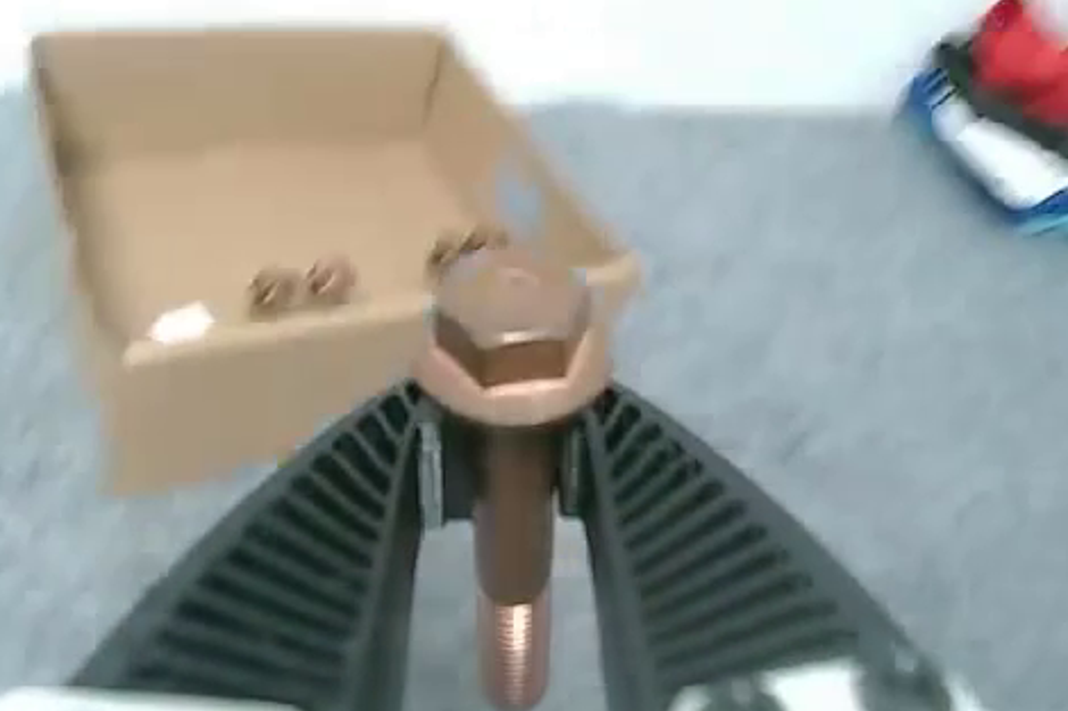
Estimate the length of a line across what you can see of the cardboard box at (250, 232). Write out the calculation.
Actual span ≈ 20.1 cm
Endpoints: (70, 267), (552, 174)
Apparent span = √((552 − 70)² + (267 − 174)²) = 491 px
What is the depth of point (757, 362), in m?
0.49
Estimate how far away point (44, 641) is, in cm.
29.6
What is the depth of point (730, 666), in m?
0.08
